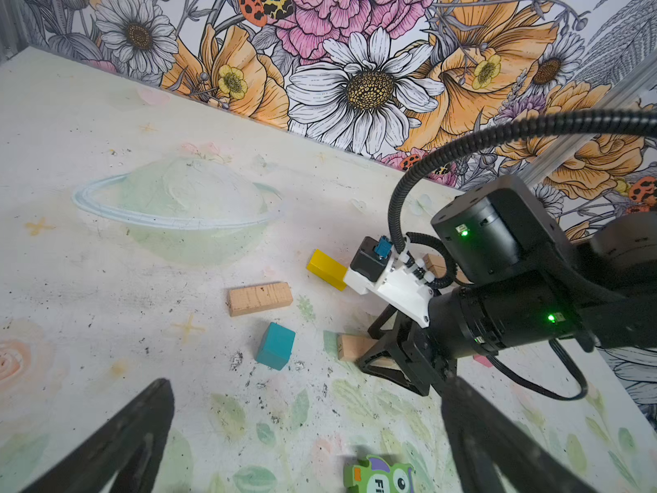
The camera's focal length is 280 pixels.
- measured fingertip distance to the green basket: no green basket in view
